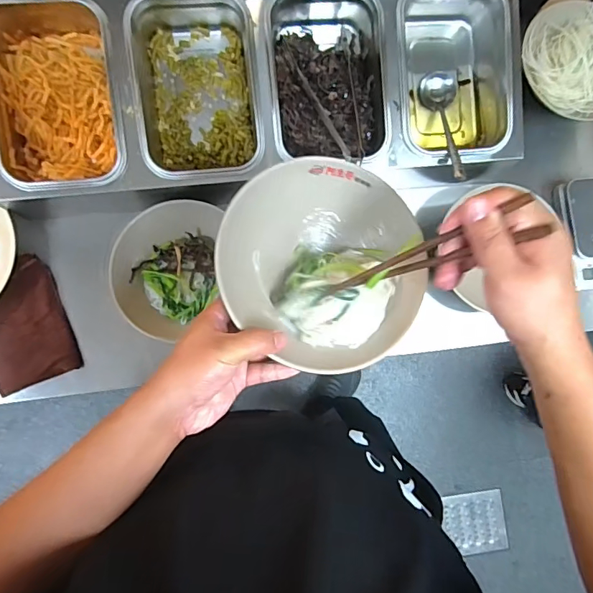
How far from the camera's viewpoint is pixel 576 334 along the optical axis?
32.8 centimetres

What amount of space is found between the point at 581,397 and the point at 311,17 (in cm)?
65.1

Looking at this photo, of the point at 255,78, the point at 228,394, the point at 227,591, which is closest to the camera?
the point at 227,591

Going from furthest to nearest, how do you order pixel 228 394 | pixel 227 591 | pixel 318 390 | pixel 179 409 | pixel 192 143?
pixel 318 390
pixel 192 143
pixel 228 394
pixel 179 409
pixel 227 591

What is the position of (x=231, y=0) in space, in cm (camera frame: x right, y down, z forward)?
(-8.5, -39.2, 61.7)

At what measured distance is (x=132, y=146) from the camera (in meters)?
0.650

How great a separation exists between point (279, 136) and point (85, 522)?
51.7cm

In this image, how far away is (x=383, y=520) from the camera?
0.370 m

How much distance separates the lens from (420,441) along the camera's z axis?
155.9 cm

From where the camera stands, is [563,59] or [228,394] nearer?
[228,394]

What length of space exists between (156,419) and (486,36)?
70.8cm

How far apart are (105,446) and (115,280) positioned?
36.7 cm

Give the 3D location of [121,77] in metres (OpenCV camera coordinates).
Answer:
(-0.234, -0.293, 0.630)

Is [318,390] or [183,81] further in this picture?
[318,390]

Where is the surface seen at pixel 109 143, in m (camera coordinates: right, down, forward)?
(-0.259, -0.213, 0.652)

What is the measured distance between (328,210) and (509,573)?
166.3 cm

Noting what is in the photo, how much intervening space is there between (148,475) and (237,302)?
0.170m

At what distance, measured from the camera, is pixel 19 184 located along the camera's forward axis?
64.7 centimetres

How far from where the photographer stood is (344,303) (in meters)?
0.446

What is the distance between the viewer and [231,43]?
0.699 m

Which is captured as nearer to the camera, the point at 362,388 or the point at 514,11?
the point at 514,11

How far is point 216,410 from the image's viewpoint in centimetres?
42.6

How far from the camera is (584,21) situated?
2.469ft
